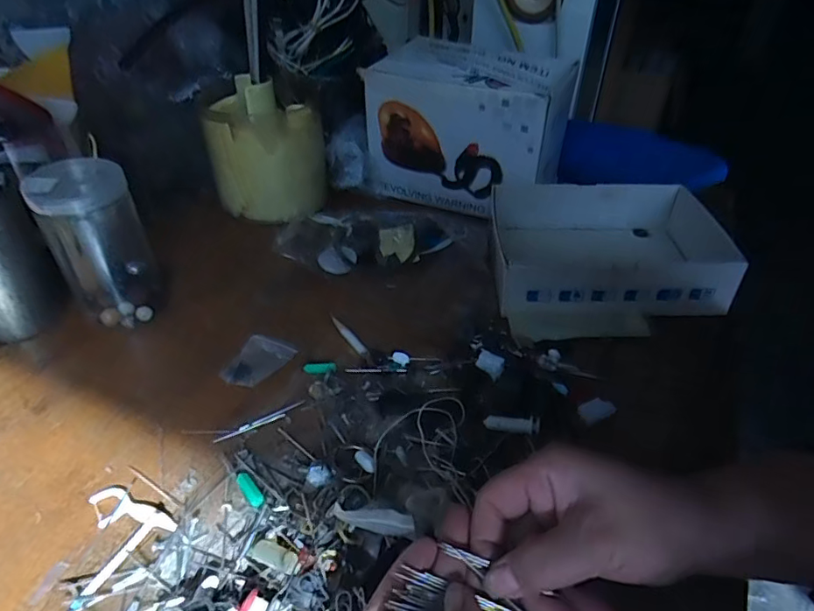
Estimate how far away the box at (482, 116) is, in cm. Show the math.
Edge pixels: (365, 120), (568, 120)
Real span ≈ 23.4 cm
Span in the image = 568 − 365 = 203 px
Focal length ≈ 510 px
Distance = focal length × real span / span in the image = 510 × 23.4 / 203 = 58.8 cm
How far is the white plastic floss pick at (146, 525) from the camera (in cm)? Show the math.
Edge pixels: (80, 595), (175, 521)
Real span ≈ 6.9 cm
Span in the image = √((175 − 80)² + (595 − 521)²) = 120 px
Distance = focal length × real span / span in the image = 510 × 6.9 / 120 = 29.3 cm
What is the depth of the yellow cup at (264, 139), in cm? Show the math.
Edge pixels: (267, 80), (267, 222)
Real span ≈ 15.6 cm
Span in the image = 222 − 80 = 142 px
Distance = focal length × real span / span in the image = 510 × 15.6 / 142 = 56.0 cm
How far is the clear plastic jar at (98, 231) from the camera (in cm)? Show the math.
Edge pixels: (61, 159), (143, 323)
Real span ≈ 14.4 cm
Span in the image = √((143 − 61)² + (323 − 159)²) = 183 px
Distance = focal length × real span / span in the image = 510 × 14.4 / 183 = 40.1 cm
